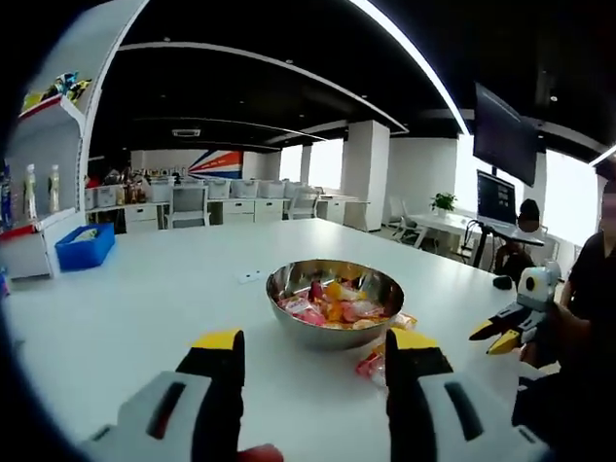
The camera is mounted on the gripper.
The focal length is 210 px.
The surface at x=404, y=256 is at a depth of 71.6 cm.
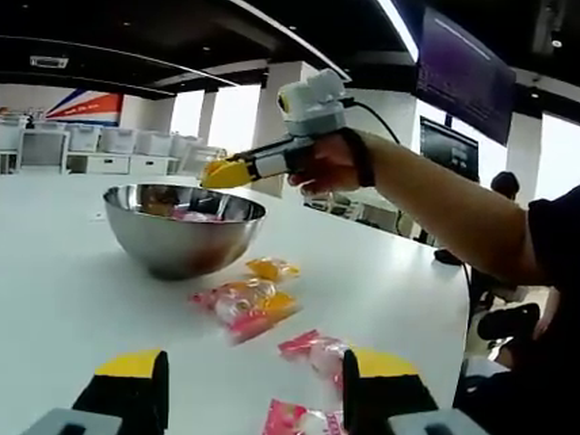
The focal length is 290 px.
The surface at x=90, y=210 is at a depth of 47.6 cm.
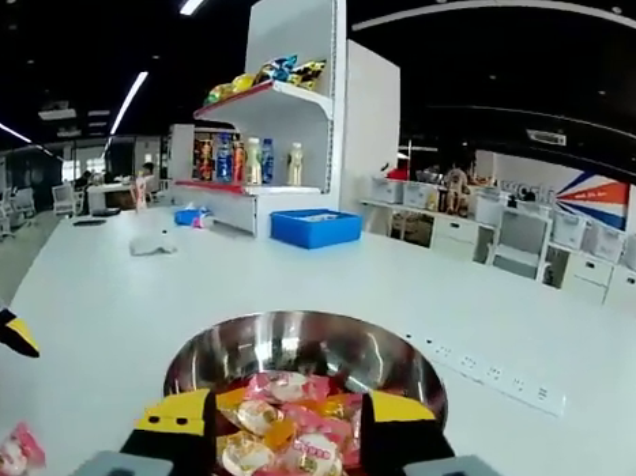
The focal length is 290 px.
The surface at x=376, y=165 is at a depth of 311.7 cm.
